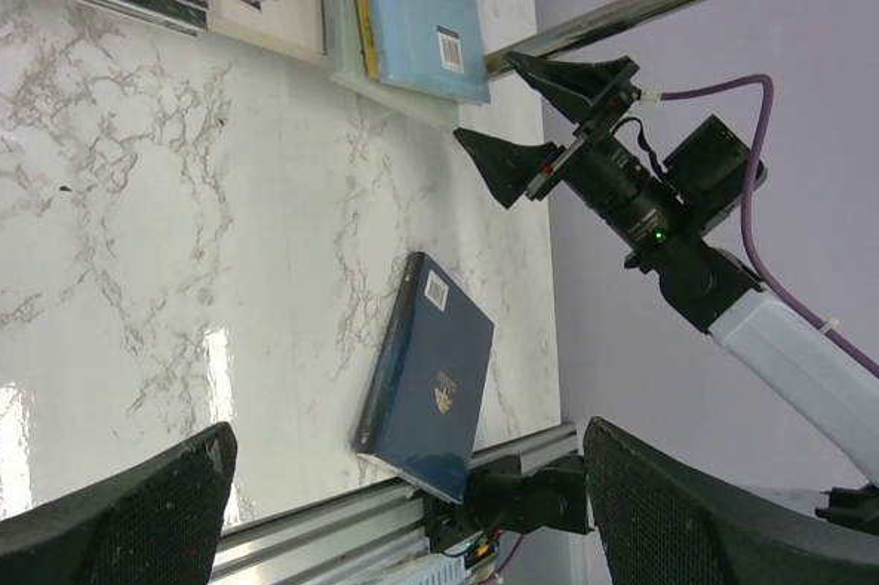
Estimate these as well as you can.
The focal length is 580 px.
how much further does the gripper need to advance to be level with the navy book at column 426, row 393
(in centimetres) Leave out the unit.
25.5
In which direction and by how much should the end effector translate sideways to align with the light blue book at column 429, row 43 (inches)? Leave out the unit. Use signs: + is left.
-0.6
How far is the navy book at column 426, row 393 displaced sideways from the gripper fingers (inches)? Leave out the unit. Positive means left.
-0.6
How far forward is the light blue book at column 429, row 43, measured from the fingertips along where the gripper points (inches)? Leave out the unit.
15.4
